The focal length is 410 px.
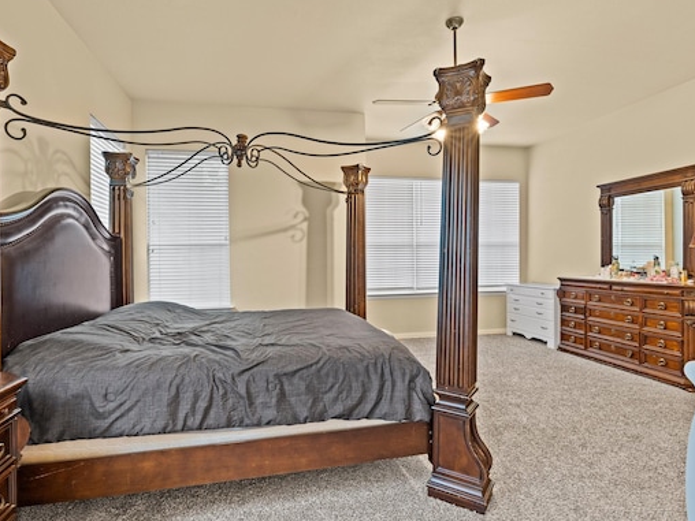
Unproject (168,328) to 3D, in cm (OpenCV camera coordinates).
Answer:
(-115, 44, 257)

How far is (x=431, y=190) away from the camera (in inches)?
232

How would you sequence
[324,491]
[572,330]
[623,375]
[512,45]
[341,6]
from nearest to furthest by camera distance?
1. [324,491]
2. [341,6]
3. [512,45]
4. [623,375]
5. [572,330]

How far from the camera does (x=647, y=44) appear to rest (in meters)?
3.20

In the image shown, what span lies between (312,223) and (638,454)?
3448mm

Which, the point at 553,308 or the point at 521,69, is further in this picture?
the point at 553,308

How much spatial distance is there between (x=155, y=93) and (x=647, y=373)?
18.4ft

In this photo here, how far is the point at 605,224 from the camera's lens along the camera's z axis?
495 cm

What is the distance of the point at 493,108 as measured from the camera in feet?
15.0

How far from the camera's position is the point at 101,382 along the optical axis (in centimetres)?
169

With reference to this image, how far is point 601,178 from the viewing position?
16.4 feet

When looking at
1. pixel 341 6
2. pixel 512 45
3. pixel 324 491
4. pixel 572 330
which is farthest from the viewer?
pixel 572 330

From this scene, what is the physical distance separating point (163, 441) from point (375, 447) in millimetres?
979

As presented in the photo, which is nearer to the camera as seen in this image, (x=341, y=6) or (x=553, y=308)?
(x=341, y=6)

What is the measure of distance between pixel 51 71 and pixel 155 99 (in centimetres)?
172

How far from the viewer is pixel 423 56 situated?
3.30 metres

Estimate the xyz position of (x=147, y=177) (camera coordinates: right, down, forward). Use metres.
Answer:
(-2.17, -0.90, 4.31)

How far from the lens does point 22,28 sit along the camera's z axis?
7.36 ft

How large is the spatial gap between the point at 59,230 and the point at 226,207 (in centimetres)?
214

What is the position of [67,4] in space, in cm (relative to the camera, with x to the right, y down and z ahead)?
(-182, -166, 256)

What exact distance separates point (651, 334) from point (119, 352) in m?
4.57

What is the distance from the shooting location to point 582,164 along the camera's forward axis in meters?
5.28

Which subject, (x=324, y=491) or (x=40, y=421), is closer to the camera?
(x=40, y=421)
